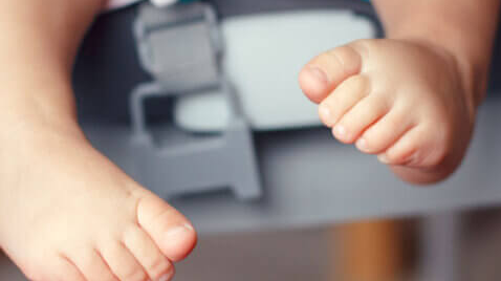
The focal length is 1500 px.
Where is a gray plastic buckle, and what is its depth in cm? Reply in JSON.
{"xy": [186, 73], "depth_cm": 65.7}
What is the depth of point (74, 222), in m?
0.547
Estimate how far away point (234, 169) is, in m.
0.672
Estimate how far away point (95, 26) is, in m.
0.651
